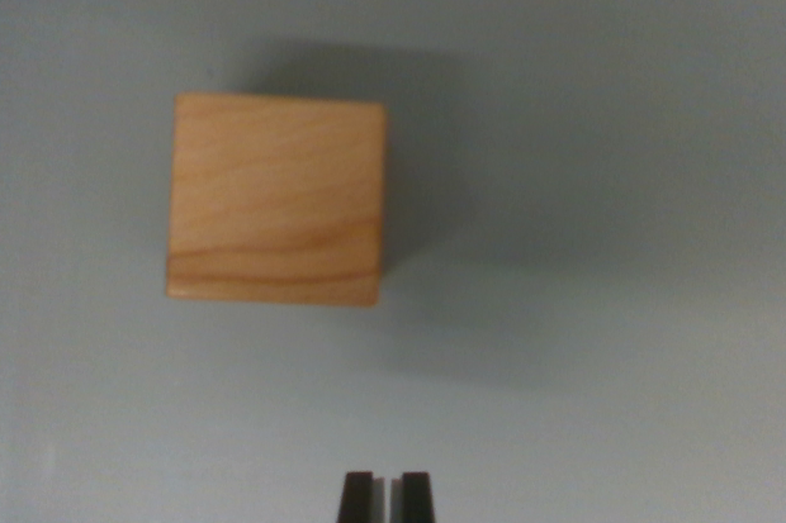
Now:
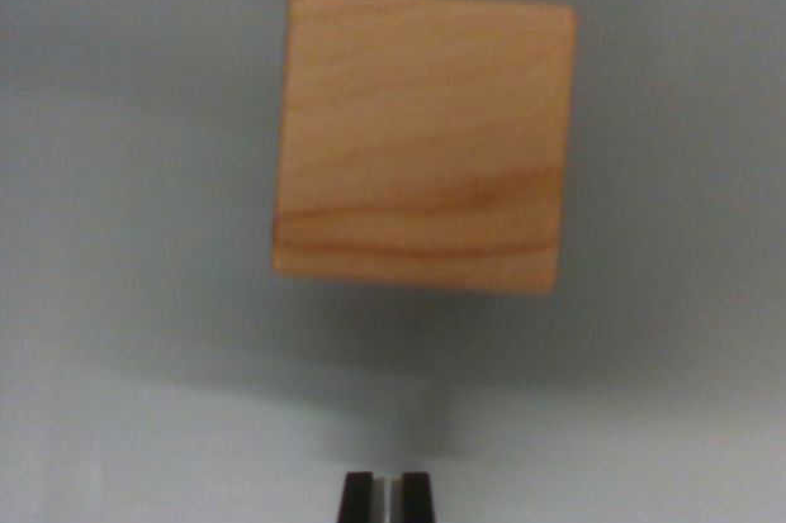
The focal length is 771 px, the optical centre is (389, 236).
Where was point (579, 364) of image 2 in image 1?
[427, 356]
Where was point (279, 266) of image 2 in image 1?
[172, 293]
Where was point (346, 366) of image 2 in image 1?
[245, 364]
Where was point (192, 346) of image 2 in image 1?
[122, 351]
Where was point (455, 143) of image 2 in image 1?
[299, 202]
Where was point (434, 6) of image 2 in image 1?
[280, 104]
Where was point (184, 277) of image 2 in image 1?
[115, 298]
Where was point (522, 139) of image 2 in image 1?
[348, 198]
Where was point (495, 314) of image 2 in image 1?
[360, 320]
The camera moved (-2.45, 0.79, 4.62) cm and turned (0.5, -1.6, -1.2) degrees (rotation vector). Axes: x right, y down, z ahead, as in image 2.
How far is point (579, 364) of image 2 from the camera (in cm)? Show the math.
Match in image 1: (427, 356)
Lens distortion: small
Without the rotation = (427, 356) rotated by (-0.5, 1.6, 1.2) degrees = (446, 364)
Parallax in x = 446 - 579 = -133 px
Pixels from centre = 446 - 389 = 57 px
Depth = (focal length * move right - pixels from centre * move ahead) / parallax = (771 * (-2.45) - 57 * 4.62) / (-133) = (-1888.95 - 263.34) / (-133) = -2152.29 / (-133) = 16.2 cm
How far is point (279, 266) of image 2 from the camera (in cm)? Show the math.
Match in image 1: (172, 293)
Lens distortion: small
Without the rotation = (172, 293) rotated by (-0.5, 1.6, 1.2) degrees = (194, 295)
Parallax in x = 194 - 279 = -85 px
Pixels from centre = 194 - 389 = -195 px
Depth = (focal length * move right - pixels from centre * move ahead) / parallax = (771 * (-2.45) - (-195) * 4.62) / (-85) = (-1888.95 - (-900.9)) / (-85) = -988.05 / (-85) = 11.6 cm
